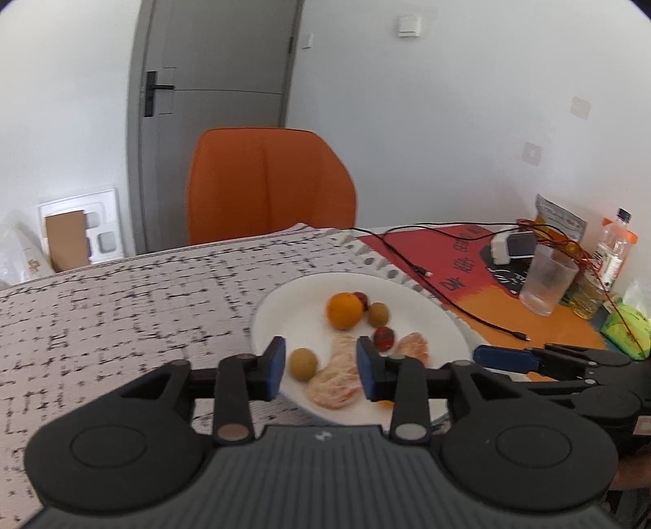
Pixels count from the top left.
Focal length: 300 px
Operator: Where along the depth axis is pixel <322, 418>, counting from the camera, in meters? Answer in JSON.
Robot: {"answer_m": 0.18}
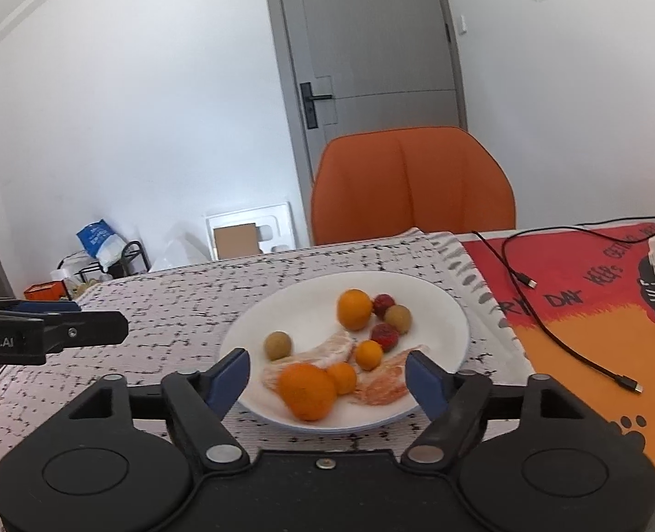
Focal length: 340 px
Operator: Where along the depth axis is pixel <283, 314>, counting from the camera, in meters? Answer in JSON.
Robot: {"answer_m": 0.34}
